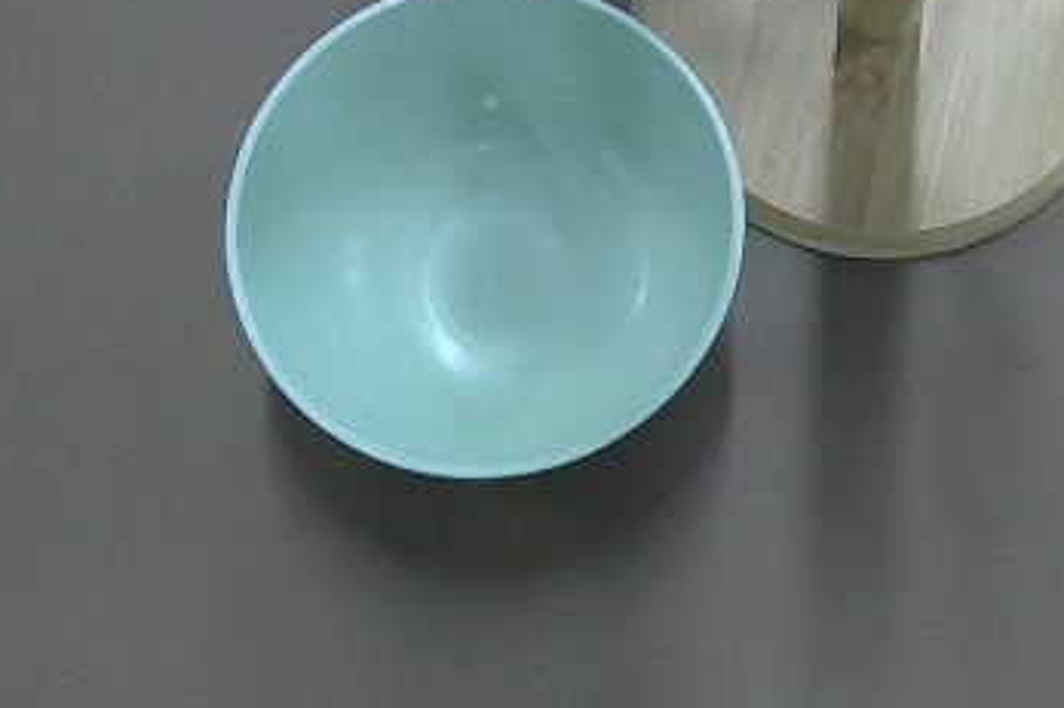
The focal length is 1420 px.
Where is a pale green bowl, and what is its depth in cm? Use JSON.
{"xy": [486, 234], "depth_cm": 41.8}
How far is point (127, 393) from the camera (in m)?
0.422
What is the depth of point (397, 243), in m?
0.412
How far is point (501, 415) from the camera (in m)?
0.400
